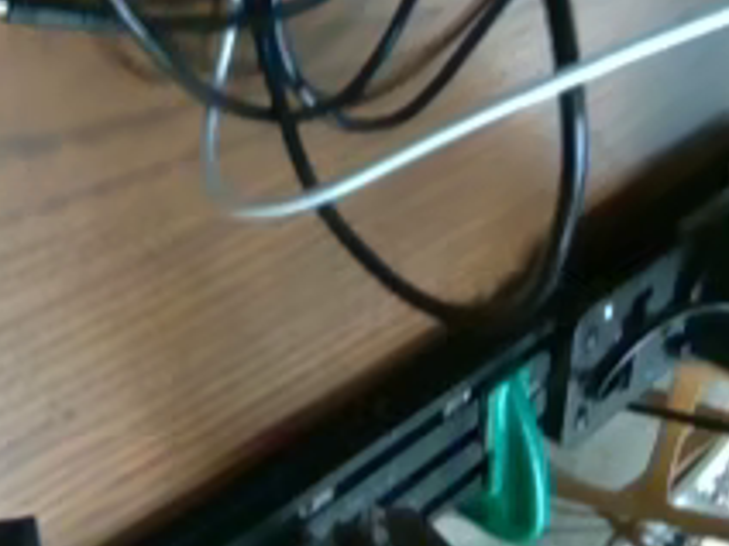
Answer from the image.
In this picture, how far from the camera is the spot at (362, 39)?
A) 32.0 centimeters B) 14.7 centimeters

A)

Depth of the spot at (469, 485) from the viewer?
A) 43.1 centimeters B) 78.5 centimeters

A)

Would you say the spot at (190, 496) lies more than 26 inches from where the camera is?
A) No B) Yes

A)

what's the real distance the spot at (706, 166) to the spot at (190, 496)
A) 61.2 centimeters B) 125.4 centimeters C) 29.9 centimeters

C)

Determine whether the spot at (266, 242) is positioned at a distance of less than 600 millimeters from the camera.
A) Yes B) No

A)

